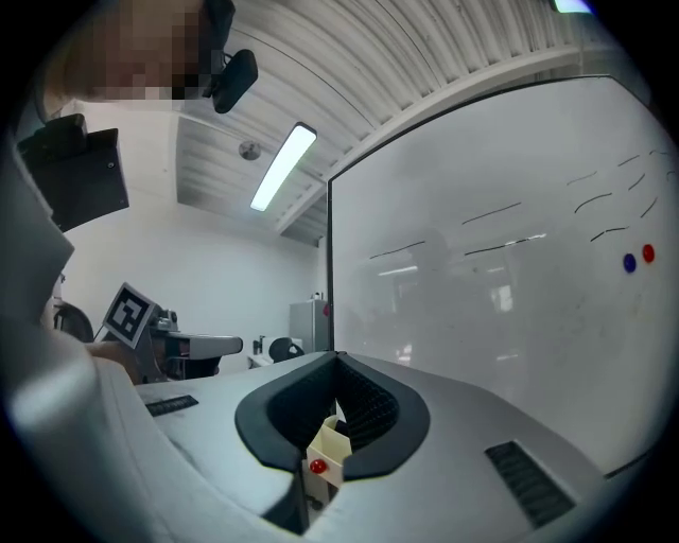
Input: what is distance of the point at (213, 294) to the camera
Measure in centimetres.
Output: 197.7
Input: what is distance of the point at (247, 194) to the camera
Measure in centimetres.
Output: 213.9
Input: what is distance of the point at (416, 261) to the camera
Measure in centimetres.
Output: 30.5
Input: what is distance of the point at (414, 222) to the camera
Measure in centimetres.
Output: 32.4
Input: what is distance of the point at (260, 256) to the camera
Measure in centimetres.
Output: 261.3
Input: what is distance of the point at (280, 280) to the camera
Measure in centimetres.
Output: 276.8
